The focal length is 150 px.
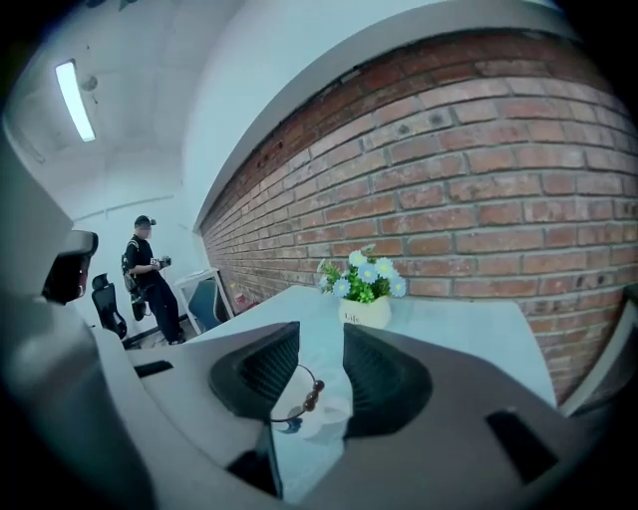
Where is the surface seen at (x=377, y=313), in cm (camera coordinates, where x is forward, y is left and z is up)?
(29.4, -12.2, -13.1)

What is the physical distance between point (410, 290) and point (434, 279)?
0.073 meters

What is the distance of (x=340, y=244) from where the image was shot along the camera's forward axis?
0.490 meters

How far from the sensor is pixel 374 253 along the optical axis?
421mm

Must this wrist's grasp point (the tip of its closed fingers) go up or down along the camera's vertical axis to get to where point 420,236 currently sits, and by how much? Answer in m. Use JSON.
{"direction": "up", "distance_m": 0.090}

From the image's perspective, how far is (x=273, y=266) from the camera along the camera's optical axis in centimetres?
80.5

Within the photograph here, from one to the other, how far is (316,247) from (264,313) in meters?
0.306

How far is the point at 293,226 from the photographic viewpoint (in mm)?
615

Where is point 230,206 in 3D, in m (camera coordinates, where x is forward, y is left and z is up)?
(1.016, 0.672, 0.339)

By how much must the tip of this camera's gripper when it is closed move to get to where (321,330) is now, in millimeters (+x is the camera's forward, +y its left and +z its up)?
(252, -11, -149)

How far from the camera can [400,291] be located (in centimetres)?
25.5

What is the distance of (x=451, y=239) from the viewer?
0.284 meters

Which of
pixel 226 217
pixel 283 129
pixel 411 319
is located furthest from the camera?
pixel 226 217

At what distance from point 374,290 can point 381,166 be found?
308 mm

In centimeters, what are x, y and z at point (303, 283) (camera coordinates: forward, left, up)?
(66.8, 7.4, -14.5)

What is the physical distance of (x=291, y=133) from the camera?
490mm

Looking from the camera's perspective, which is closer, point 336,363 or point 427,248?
point 336,363

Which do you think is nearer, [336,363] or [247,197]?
[336,363]

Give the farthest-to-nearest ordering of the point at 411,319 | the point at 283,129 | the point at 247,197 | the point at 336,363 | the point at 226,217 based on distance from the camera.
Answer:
the point at 226,217 → the point at 247,197 → the point at 283,129 → the point at 411,319 → the point at 336,363

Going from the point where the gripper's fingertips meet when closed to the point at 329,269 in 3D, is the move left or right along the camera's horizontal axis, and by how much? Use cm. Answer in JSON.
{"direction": "right", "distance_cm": 2.8}

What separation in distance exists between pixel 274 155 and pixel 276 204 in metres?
0.219

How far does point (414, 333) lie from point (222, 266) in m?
1.920

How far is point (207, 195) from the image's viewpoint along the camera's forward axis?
95.7cm

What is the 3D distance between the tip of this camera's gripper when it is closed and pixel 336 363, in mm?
222

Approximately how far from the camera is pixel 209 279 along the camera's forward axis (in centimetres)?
172.3

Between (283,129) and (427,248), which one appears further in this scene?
(283,129)

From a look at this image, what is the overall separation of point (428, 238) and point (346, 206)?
0.797 ft
